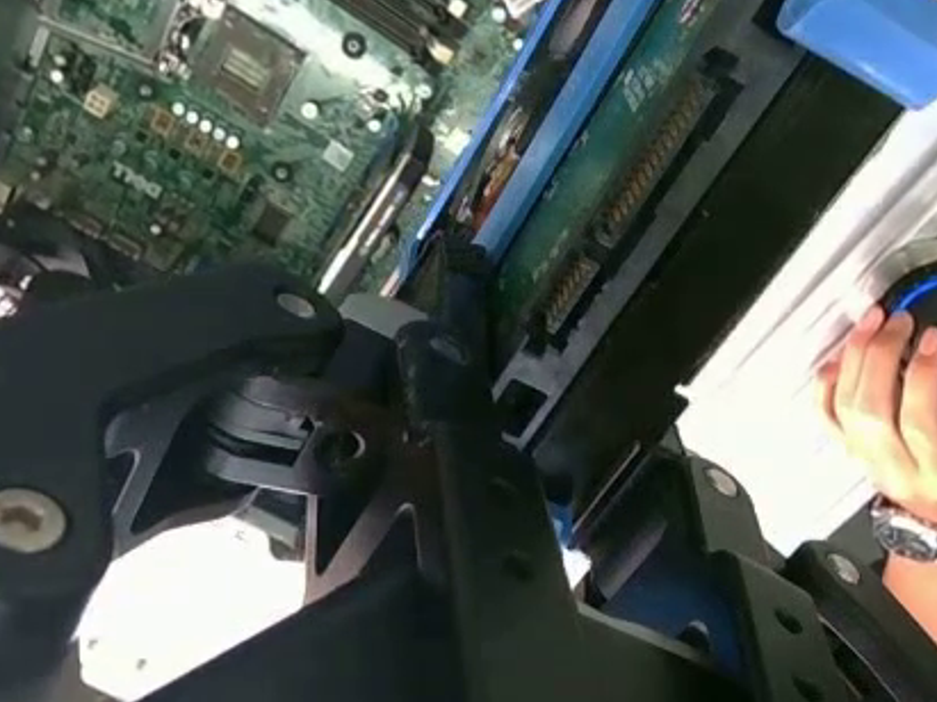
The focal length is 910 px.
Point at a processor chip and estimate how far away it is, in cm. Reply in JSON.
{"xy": [249, 64], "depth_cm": 42.9}
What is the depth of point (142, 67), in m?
0.431
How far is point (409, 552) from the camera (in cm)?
8.9
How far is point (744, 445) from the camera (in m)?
0.560
